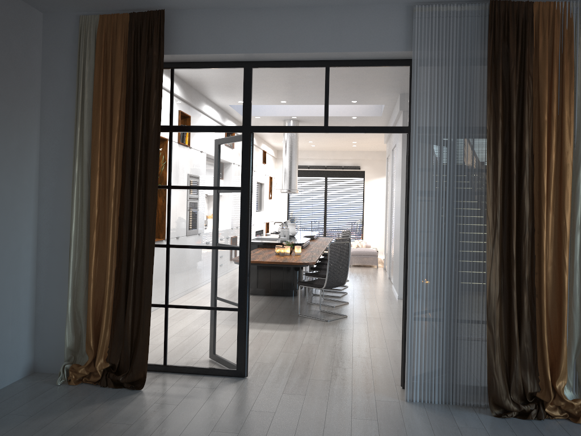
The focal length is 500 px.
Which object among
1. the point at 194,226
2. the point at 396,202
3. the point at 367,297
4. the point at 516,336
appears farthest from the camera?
the point at 396,202

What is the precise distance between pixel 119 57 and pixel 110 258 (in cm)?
165

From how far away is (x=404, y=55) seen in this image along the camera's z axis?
13.2ft

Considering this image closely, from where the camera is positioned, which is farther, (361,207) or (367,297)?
(361,207)

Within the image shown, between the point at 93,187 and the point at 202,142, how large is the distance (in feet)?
3.20

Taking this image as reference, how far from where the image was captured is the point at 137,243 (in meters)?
4.06

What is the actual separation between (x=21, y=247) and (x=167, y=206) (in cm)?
121

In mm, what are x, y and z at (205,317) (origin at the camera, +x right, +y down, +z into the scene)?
(-737, 974, 4344)

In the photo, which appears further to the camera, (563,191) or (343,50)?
(343,50)

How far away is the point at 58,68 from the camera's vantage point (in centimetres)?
430

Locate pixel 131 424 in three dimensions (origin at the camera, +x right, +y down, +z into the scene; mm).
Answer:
(-1050, 1456, 3330)

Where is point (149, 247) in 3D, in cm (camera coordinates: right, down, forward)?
(-112, 34, 399)

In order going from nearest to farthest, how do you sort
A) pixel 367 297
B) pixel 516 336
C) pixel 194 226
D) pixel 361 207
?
1. pixel 516 336
2. pixel 194 226
3. pixel 367 297
4. pixel 361 207

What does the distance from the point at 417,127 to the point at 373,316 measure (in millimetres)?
3640

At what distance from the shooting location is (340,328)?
240 inches

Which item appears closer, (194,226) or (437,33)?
(437,33)

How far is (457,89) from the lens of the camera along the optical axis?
12.6ft

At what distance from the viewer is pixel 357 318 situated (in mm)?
6715

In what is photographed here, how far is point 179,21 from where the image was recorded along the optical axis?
416cm

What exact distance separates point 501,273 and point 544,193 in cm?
66

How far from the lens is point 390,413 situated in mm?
3616

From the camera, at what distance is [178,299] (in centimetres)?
438

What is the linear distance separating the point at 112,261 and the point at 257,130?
1.62 meters
